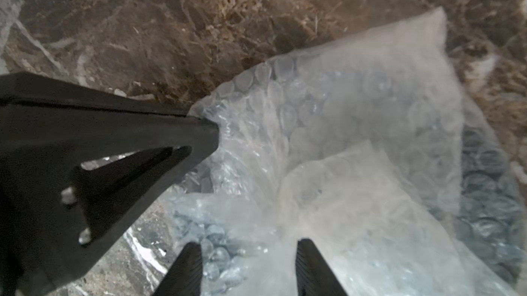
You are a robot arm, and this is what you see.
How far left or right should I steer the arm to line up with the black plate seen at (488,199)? It's 103mm right.
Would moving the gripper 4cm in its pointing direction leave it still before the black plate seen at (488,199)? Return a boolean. False
